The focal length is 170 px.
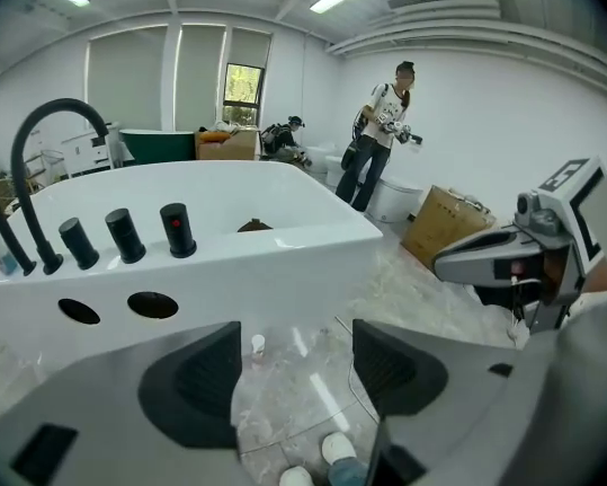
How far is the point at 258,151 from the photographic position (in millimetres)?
2109

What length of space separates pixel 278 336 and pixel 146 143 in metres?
3.15

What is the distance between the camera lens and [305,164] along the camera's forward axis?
120.88 inches

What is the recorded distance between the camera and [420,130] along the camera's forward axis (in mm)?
1808

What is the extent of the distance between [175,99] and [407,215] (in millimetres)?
4258

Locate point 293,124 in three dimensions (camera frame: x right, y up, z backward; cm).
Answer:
(-15.1, 197.1, -248.0)

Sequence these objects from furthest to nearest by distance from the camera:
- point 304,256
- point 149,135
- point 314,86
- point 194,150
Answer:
point 314,86 > point 194,150 > point 149,135 > point 304,256

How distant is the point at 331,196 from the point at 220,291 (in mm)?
494

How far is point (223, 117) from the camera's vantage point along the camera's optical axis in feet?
8.90

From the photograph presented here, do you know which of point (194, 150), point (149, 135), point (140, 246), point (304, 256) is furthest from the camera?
point (194, 150)

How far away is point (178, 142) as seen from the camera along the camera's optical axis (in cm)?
202.6

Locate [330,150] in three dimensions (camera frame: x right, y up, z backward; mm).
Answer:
(519, 1728, -2934)

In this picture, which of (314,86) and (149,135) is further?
(314,86)

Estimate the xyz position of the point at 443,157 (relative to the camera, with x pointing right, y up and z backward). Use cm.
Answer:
(175.4, 105.2, -165.7)

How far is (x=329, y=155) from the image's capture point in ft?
9.71

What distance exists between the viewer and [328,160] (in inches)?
96.86

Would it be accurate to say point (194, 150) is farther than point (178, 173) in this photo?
Yes

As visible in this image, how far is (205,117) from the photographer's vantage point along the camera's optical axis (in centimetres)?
245.8

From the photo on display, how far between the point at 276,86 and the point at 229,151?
6.583ft

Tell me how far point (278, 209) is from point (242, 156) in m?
1.63

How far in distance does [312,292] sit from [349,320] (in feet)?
1.63

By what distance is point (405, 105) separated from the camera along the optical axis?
120.3 cm

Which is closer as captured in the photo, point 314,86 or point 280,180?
point 280,180
